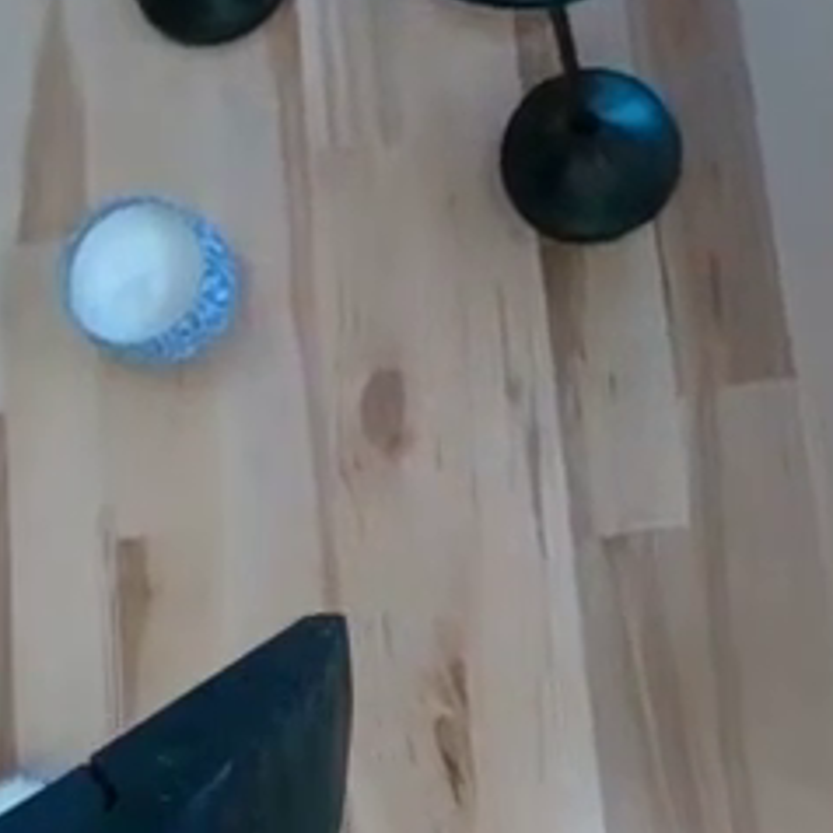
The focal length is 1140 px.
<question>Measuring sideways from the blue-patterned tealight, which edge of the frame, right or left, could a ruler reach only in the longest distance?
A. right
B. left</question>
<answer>A.</answer>
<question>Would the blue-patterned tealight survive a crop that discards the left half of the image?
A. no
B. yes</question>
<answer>A.</answer>
